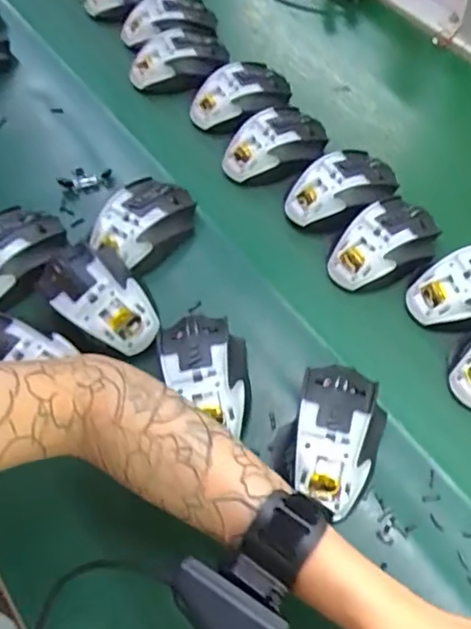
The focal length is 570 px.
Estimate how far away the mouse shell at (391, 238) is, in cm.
54.3
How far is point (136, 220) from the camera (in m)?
0.522
